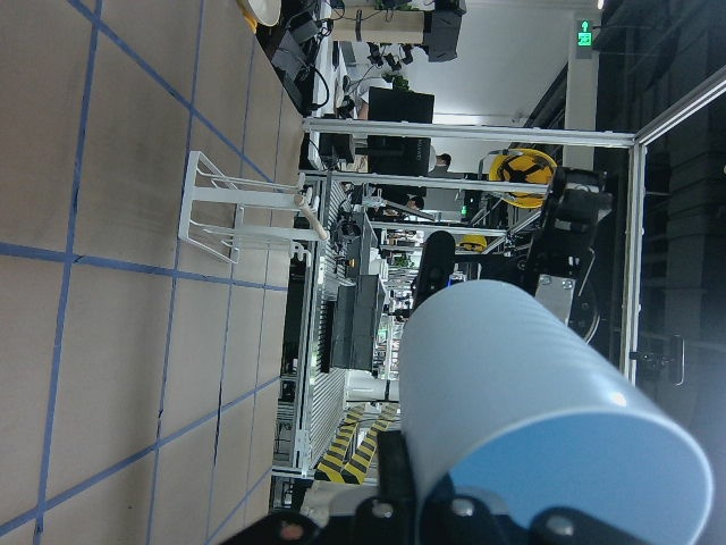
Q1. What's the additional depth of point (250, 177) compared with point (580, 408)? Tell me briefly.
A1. 94.7 centimetres, approximately.

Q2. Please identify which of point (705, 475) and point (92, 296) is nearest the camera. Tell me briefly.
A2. Closer: point (705, 475)

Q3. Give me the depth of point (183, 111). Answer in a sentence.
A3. It's roughly 73.6 centimetres from the lens.

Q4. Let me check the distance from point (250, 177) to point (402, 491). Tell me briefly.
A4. About 99.8 centimetres.

